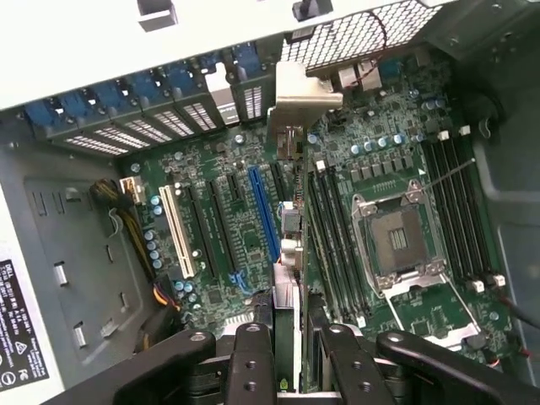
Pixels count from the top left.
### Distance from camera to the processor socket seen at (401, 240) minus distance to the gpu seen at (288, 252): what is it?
approx. 165 mm

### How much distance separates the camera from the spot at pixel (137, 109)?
approx. 201 mm

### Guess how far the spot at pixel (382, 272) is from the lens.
approx. 314 mm

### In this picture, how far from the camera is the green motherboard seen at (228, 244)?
approx. 305 mm

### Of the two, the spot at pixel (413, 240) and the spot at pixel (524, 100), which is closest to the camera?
the spot at pixel (524, 100)

